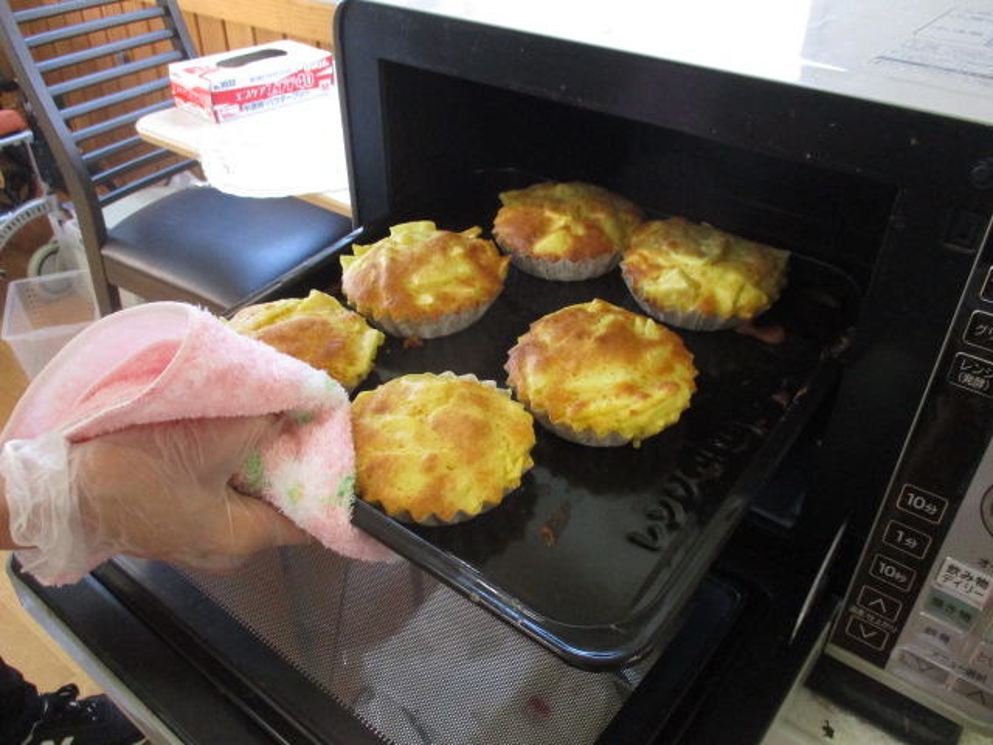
How wide is the paper baking cup at (458, 514), for grasping purposes?

About 0.09 metres

Sanity check: how long is the cardboard box really?

About 0.18 metres

